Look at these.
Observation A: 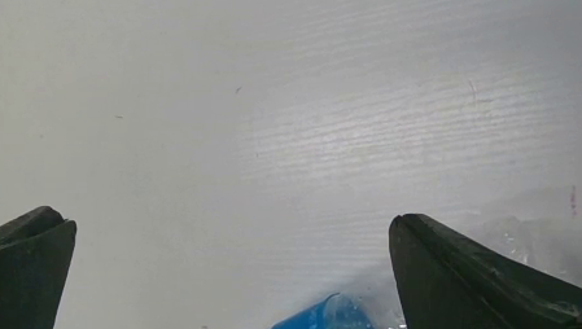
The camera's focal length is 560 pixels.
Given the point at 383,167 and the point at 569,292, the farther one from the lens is the point at 383,167.
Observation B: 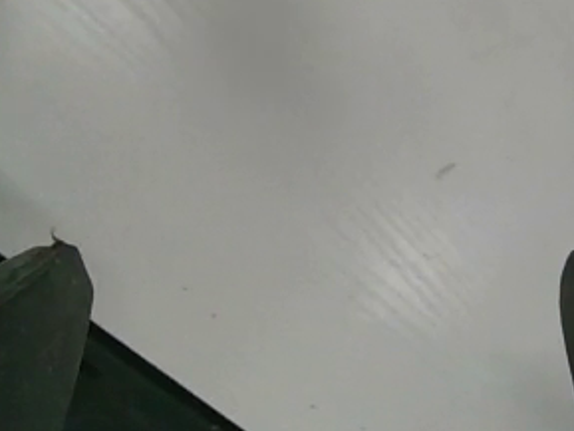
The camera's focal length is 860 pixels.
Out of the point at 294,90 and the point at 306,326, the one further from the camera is the point at 306,326.
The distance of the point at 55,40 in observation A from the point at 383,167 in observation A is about 30.1 cm.
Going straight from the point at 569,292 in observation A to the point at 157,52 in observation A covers 35.9 cm.
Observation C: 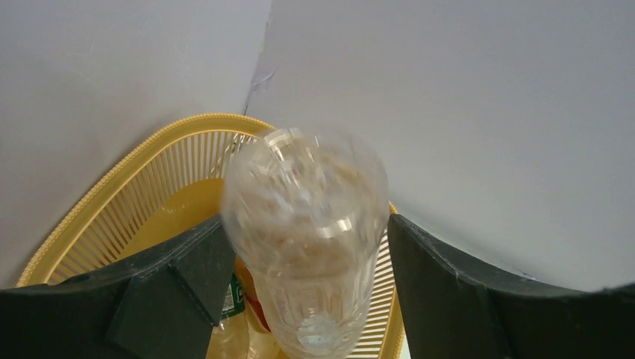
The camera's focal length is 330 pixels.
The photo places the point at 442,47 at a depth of 40.8 cm.
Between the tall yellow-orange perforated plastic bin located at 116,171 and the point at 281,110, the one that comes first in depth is the tall yellow-orange perforated plastic bin located at 116,171.
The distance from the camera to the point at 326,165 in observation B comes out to 32.7 cm.
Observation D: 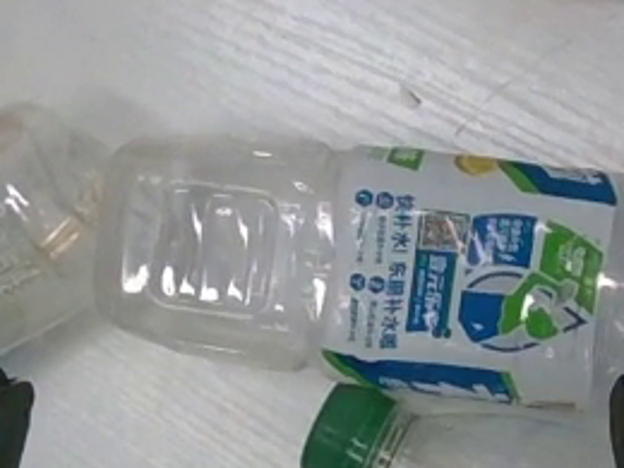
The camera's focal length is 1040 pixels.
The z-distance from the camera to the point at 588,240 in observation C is 58.5 cm.
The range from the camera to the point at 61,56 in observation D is 35.7 cm.
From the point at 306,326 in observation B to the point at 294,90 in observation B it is 10.9 cm.
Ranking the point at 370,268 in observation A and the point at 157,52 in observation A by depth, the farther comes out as the point at 157,52 in observation A.
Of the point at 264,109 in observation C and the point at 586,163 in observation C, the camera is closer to the point at 586,163 in observation C.
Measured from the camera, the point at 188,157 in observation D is 29.0 cm away.
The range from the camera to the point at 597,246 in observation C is 58.9 cm.
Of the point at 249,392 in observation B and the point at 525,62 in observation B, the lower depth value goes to the point at 525,62 in observation B.
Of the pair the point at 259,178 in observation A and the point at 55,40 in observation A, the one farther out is the point at 55,40 in observation A.
